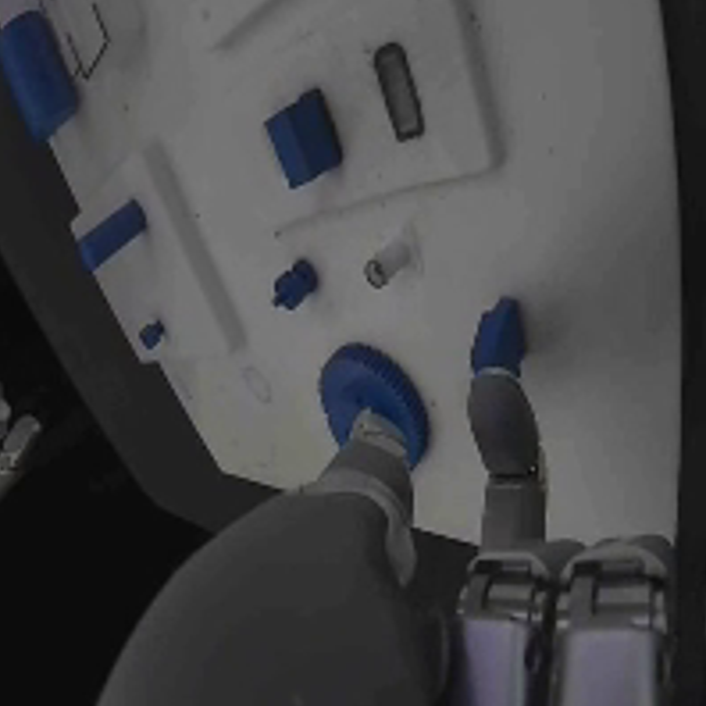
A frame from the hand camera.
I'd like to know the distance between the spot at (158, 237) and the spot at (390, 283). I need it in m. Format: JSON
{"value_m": 0.149}
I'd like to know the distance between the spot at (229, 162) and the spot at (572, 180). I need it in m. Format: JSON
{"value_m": 0.143}
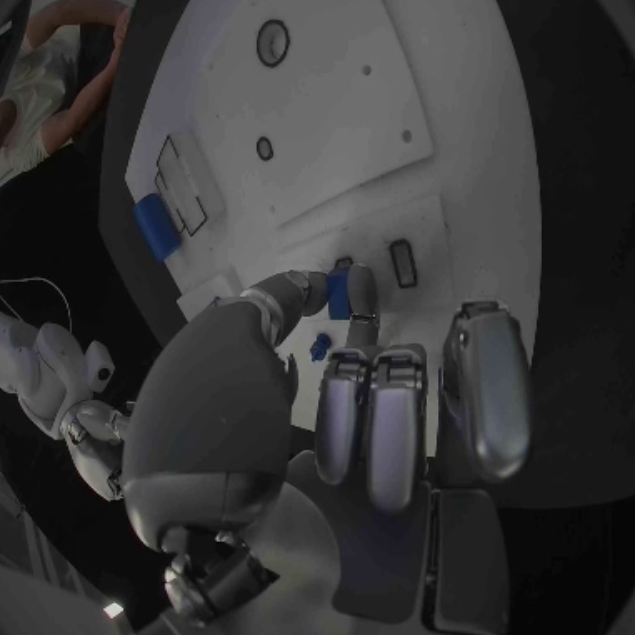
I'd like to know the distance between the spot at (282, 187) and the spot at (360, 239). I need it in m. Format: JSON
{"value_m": 0.055}
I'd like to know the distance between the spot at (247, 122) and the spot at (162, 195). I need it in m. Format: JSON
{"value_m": 0.142}
